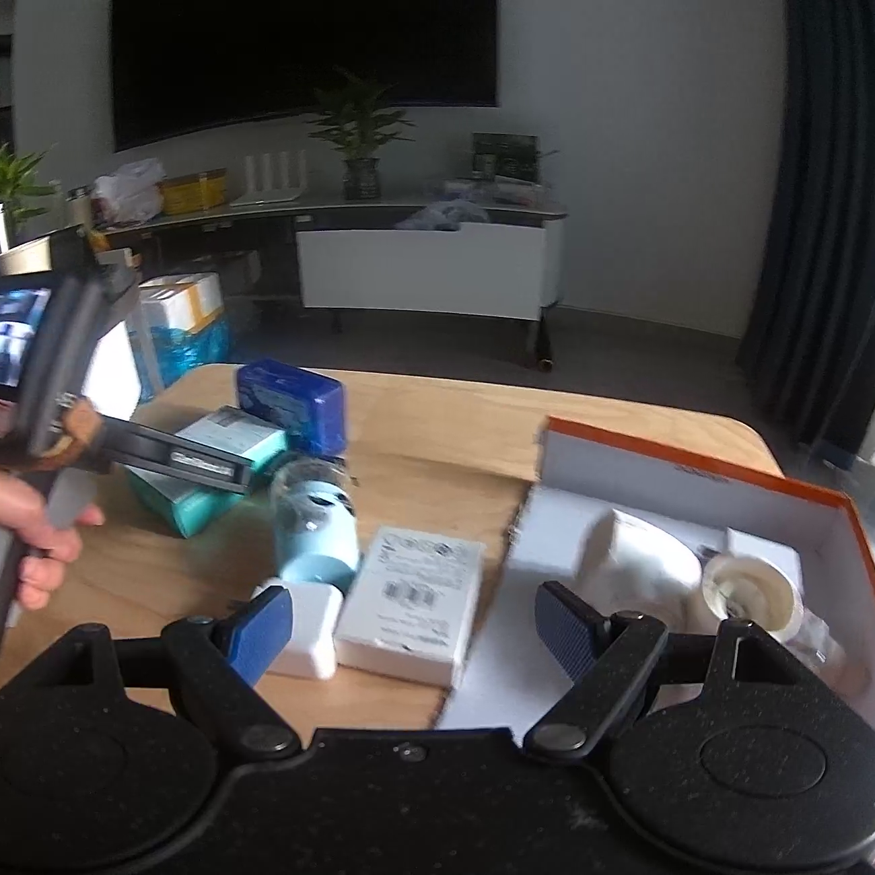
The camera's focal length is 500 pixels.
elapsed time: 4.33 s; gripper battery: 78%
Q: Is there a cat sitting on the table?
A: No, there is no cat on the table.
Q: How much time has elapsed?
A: 4.33 s
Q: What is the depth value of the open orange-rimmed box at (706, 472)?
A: ~28.3 cm
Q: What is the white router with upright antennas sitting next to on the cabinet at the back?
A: A yellow box
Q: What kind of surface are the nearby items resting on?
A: They are resting on a light wooden tabletop.
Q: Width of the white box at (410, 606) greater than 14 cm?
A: No
